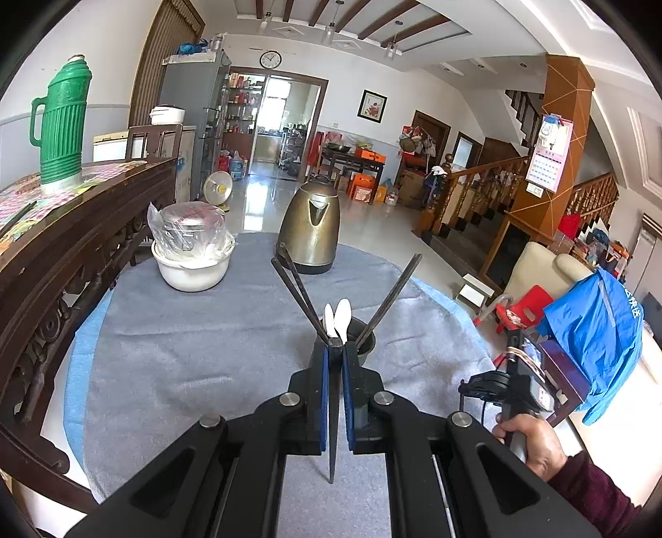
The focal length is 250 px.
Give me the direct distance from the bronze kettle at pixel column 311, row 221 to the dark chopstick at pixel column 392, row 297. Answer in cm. I get 30cm.
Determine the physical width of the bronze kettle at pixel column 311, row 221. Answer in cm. My estimate is 14cm.
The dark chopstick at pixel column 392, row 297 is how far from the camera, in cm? Depth: 34cm.
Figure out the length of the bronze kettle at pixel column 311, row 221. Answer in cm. close to 24cm
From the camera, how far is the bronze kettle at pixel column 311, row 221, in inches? Close to 22in.
